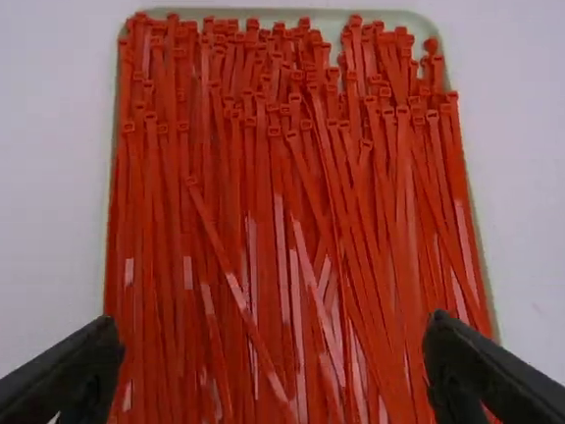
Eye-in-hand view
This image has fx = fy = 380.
<question>Distance the end effector must still advance to draw even with the tray at (282, 13)?</question>
<answer>27.9 centimeters.</answer>
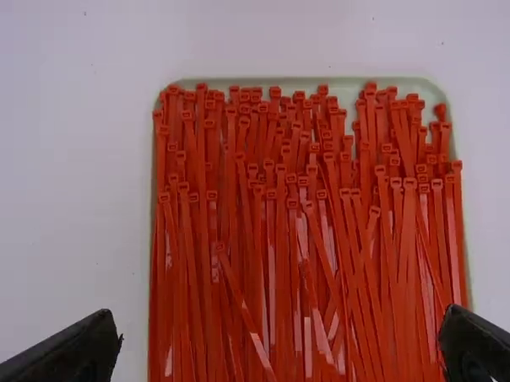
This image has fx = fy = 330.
<question>Distance the end effector must still advance to draw even with the pale tray at (347, 83)?</question>
<answer>24.7 centimeters.</answer>
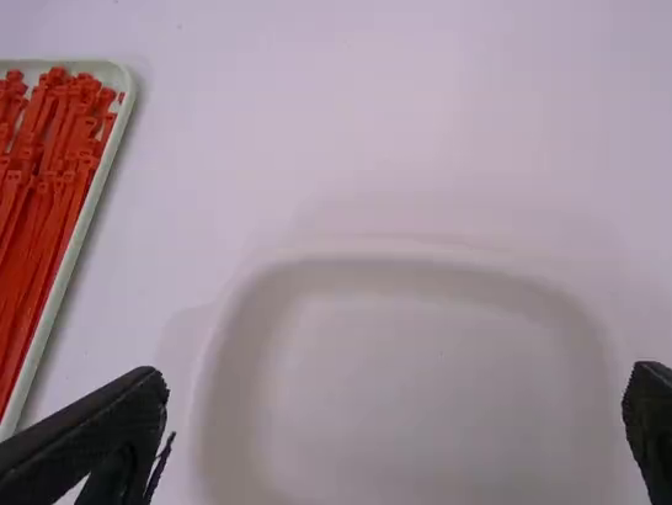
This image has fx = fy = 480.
<question>Distance the end effector must still advance to draw even with the white dish at (406, 271)?</question>
<answer>13.5 centimeters.</answer>
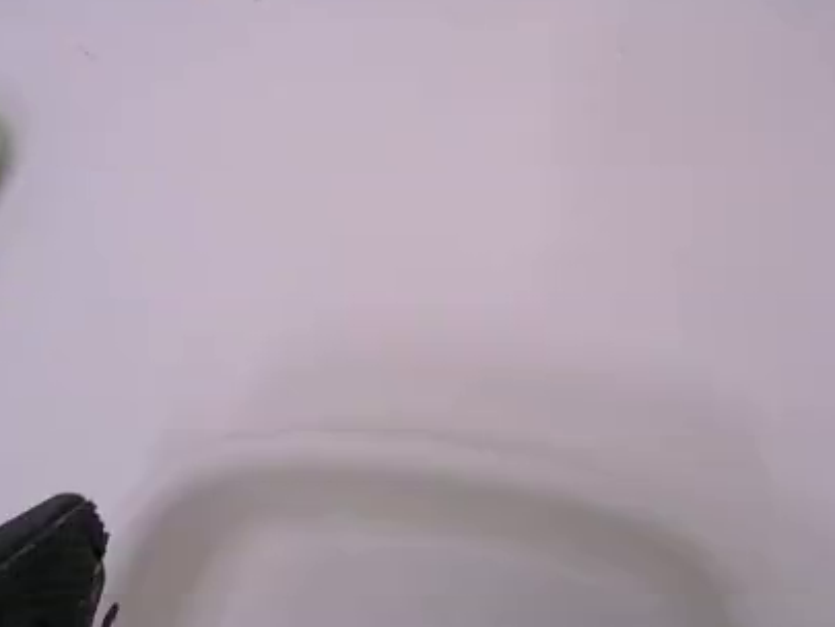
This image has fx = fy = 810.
<question>Distance the end effector must still advance to draw even with the white dish at (444, 562)?</question>
<answer>11.6 centimeters.</answer>
